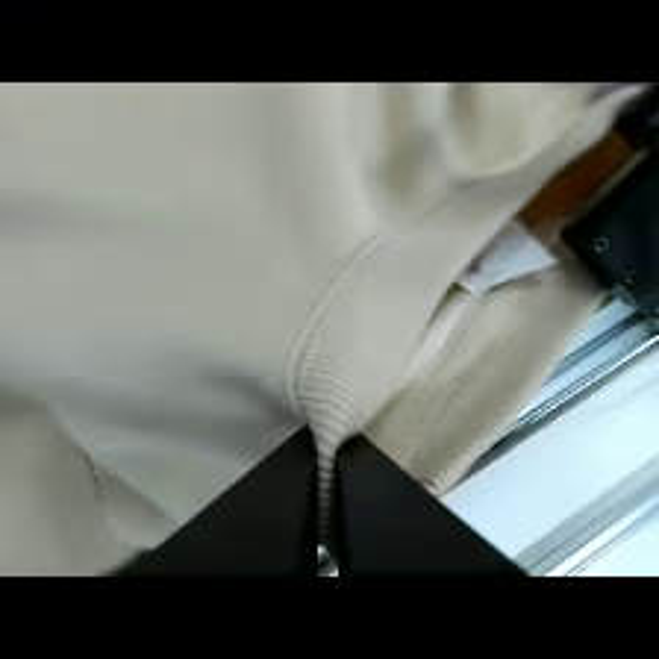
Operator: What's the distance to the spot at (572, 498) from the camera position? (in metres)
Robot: 0.434 m
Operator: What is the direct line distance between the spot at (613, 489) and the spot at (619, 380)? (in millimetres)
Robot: 68 mm
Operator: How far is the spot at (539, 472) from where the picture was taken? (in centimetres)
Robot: 43.0 cm
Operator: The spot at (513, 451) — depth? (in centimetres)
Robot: 42.6 cm
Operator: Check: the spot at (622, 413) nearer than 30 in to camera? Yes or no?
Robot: yes
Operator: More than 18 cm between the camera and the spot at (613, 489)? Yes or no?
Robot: yes
